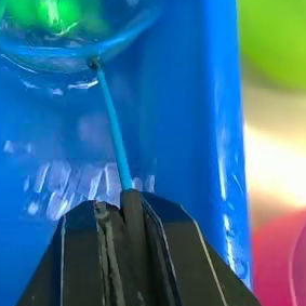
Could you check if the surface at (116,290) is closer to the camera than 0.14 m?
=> yes
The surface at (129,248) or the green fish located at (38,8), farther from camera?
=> Of the pair the surface at (129,248) and the green fish located at (38,8), the one farther out is the green fish located at (38,8).
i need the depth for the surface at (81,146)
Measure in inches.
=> The distance from the camera to the surface at (81,146) is 6.8 in.
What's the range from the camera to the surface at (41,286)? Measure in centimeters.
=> Measured from the camera, the surface at (41,286) is 6.2 cm away.
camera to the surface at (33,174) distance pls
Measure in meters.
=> Measured from the camera, the surface at (33,174) is 0.166 m away.
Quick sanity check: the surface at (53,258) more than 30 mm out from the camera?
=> yes
